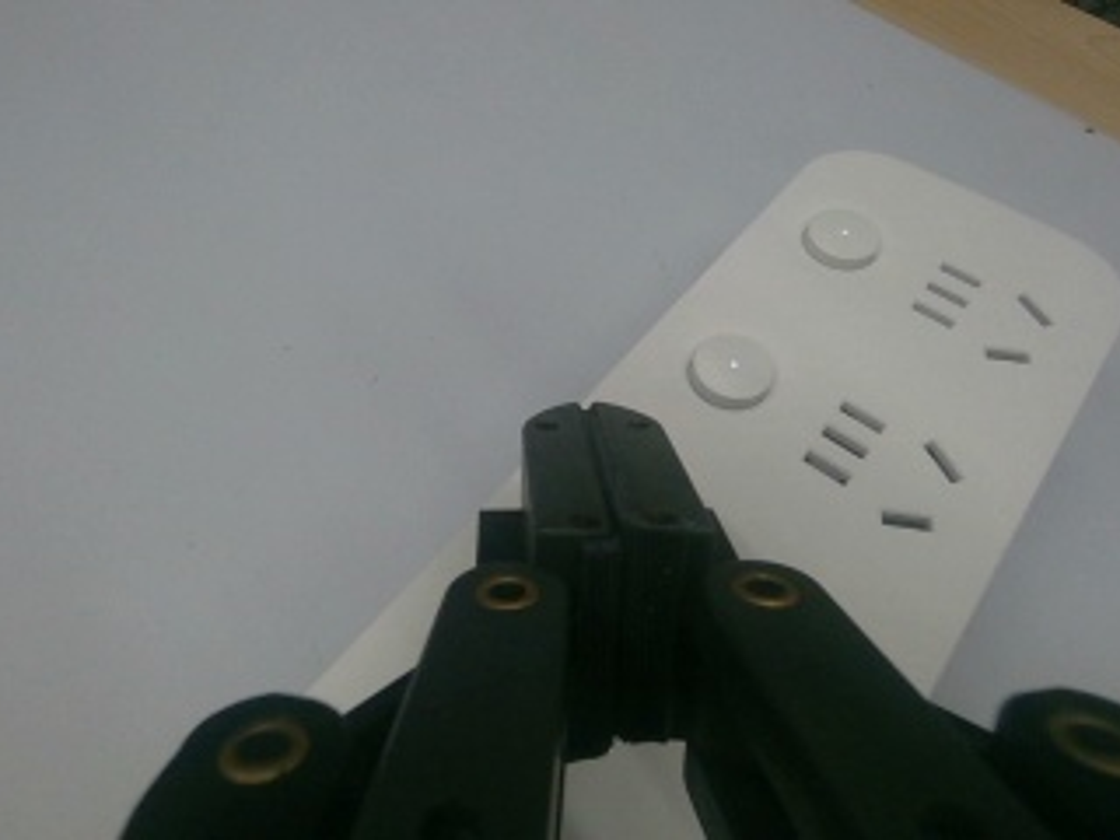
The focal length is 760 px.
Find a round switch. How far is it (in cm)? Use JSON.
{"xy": [729, 369], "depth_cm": 13.5}
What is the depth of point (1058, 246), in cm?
15.3
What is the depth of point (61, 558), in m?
0.152
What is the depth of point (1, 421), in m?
0.170
